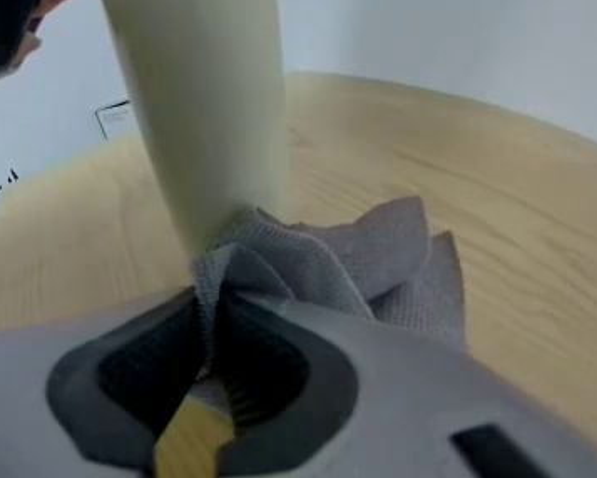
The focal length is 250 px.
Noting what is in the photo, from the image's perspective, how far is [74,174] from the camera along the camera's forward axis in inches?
8.29

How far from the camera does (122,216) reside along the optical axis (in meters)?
0.168

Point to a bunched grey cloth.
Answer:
(365, 253)

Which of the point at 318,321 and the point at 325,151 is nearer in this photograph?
the point at 318,321

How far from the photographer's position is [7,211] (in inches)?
6.34

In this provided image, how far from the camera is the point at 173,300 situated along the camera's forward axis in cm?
9.0

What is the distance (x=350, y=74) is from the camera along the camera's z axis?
0.416 meters

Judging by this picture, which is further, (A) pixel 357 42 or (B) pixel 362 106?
(A) pixel 357 42

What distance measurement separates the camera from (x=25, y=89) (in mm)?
391

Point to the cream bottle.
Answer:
(186, 29)

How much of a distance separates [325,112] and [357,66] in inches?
7.50

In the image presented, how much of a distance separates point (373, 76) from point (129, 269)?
462mm

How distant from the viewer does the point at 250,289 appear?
4.29 inches

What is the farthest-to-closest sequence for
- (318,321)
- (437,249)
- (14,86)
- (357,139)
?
(14,86) > (357,139) > (437,249) > (318,321)

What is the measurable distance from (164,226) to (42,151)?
931 mm

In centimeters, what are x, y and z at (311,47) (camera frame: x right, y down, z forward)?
(5.2, -36.8, 42.0)

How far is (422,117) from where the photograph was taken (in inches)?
11.02

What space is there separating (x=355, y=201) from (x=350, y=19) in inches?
14.60

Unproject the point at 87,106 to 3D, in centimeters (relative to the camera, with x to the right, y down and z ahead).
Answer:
(-72.8, -44.3, 58.7)
